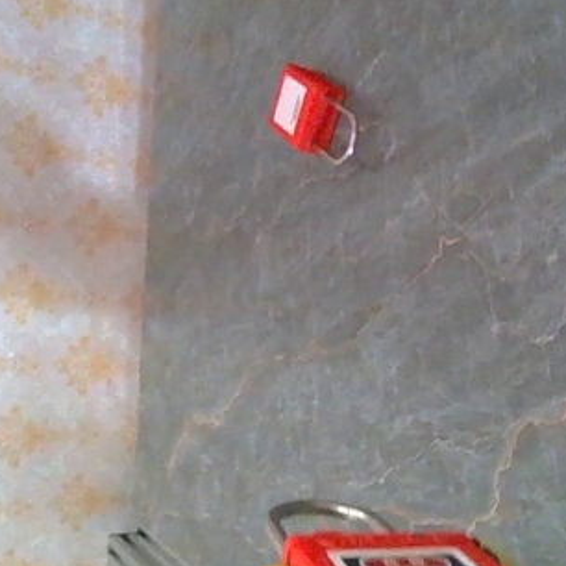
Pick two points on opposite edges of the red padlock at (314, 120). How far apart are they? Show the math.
Physical size ~ 4.0 cm
Endpoints: (304, 150), (329, 80)
Size in pixels = sqrt((329 - 304)**2 + (150 - 80)**2) = 74 px
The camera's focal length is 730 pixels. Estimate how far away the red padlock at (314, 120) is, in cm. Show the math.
Distance from the camera = focal length * physical size / size in pixels = 730 * 4.0 / 74 = 39.5 cm
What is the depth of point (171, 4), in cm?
65.4
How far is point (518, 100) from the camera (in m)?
0.294
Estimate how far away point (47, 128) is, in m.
0.703
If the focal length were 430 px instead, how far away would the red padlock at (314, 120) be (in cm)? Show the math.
Distance from the camera = focal length * physical size / size in pixels = 430 * 4.0 / 74 = 23.2 cm
